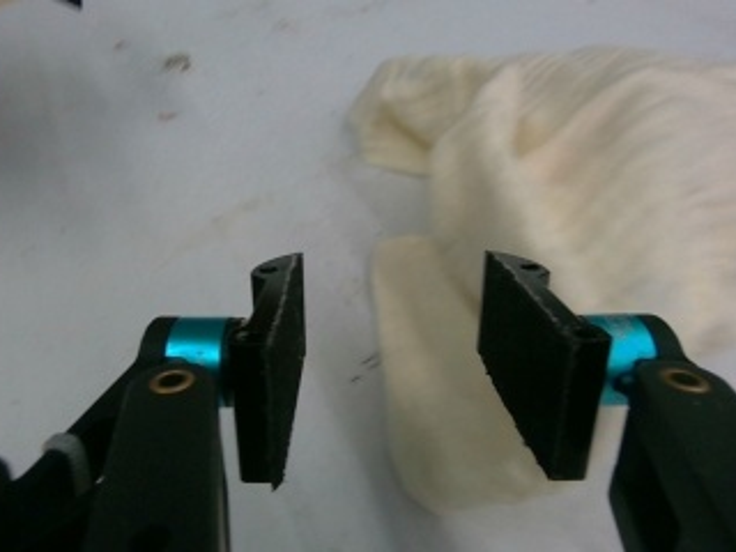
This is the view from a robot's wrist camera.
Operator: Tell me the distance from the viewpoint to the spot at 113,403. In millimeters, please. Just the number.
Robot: 70
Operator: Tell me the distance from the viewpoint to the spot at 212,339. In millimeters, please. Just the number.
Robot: 77
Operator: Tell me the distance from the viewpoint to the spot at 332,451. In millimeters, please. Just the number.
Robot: 158
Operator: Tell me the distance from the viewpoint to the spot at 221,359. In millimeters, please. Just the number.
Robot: 76
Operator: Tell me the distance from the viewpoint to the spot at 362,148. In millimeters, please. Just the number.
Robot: 246
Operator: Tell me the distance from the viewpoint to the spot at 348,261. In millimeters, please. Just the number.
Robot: 204
